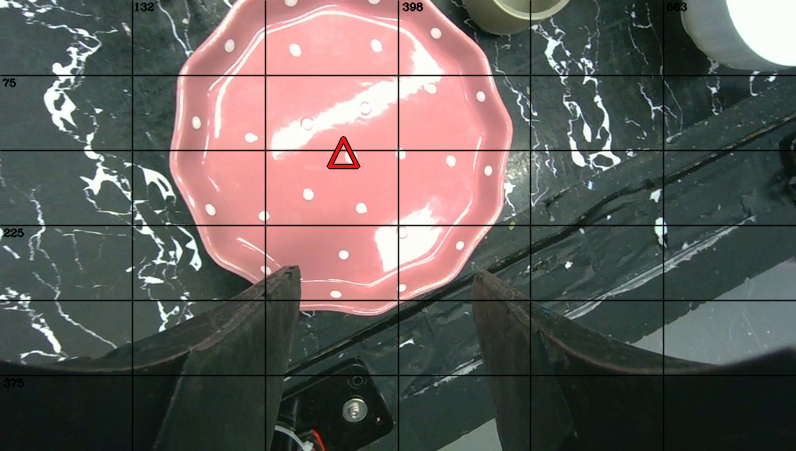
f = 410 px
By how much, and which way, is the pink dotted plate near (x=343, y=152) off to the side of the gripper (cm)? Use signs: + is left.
2.7
